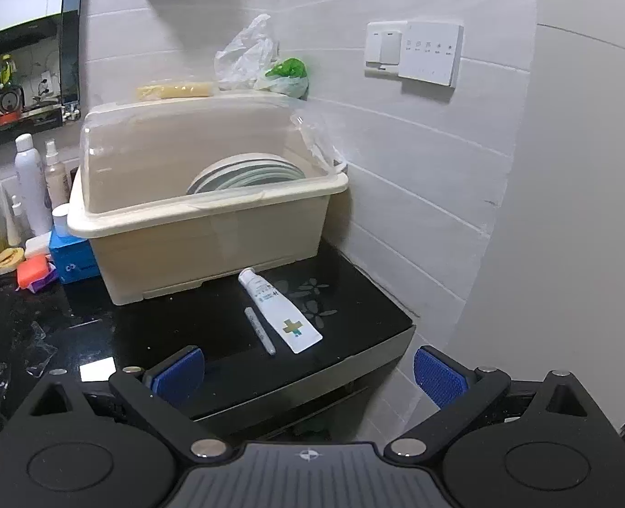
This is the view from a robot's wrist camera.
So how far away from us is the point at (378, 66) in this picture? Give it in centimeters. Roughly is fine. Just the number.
44
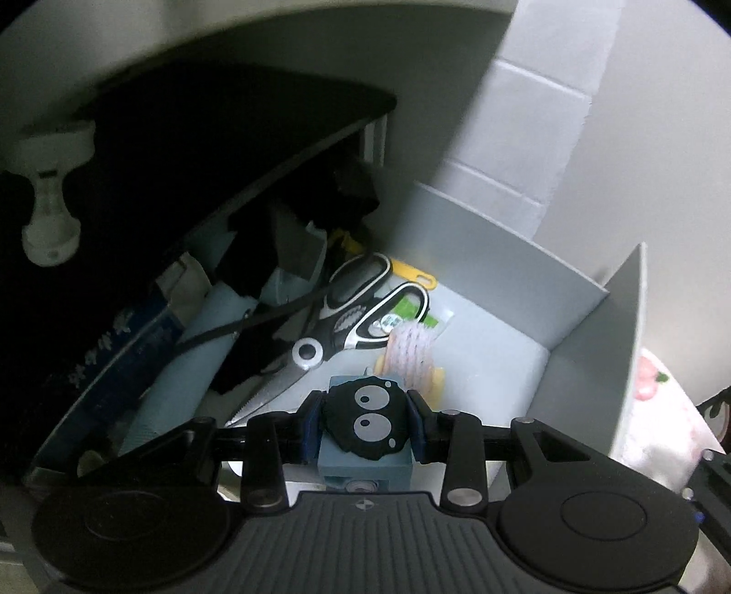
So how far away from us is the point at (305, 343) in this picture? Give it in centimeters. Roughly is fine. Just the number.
27
